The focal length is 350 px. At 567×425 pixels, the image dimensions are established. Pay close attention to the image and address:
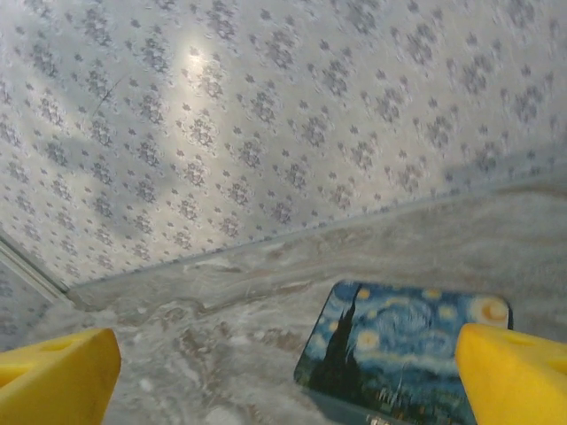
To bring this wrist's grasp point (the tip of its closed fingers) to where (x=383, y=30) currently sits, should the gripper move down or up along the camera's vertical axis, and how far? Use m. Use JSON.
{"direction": "up", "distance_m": 0.252}

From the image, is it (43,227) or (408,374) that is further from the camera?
(43,227)

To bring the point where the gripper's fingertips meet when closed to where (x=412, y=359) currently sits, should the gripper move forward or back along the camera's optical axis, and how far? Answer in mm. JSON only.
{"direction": "forward", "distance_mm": 196}

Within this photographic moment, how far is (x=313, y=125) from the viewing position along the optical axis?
0.496 m

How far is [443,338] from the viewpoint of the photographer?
0.954 feet

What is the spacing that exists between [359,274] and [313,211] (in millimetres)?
143

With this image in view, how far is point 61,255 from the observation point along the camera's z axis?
0.806m

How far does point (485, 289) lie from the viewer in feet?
1.288

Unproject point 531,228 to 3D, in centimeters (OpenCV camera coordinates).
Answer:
(30.6, 2.1, 42.7)

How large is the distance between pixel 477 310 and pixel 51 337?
795mm

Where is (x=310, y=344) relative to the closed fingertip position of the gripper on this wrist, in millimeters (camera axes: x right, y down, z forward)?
(24, 95, 246)

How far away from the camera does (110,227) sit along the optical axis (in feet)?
2.345

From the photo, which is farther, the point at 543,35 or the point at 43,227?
the point at 43,227

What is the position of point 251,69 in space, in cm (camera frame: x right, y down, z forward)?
(-4.6, -19.1, 46.3)

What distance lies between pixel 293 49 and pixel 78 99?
353mm

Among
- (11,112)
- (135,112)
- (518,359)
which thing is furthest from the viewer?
(11,112)

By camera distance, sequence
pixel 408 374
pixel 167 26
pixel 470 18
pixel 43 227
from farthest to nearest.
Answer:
pixel 43 227 → pixel 167 26 → pixel 470 18 → pixel 408 374

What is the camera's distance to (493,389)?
0.079 meters

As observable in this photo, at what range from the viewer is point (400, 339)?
1.007 ft

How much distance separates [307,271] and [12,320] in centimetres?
71.9

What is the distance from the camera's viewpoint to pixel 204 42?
0.452m

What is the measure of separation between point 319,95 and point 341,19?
96mm

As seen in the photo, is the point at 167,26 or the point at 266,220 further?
the point at 266,220

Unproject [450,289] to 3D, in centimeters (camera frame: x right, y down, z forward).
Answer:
(19.7, 9.3, 41.1)

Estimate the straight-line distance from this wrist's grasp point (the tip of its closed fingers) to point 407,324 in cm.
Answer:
25.7

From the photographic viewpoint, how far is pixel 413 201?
1.775 feet

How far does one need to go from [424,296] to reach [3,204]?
84.7 centimetres
